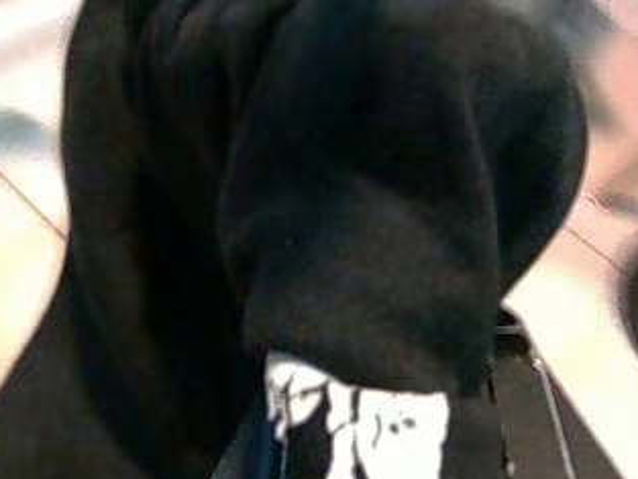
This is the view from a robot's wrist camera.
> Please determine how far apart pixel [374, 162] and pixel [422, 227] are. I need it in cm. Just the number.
0.7
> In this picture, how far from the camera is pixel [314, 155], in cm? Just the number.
7.3
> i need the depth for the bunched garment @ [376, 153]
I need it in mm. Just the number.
71
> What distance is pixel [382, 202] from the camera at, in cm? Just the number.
7.1
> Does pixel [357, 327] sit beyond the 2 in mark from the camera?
yes
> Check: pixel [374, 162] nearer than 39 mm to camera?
no
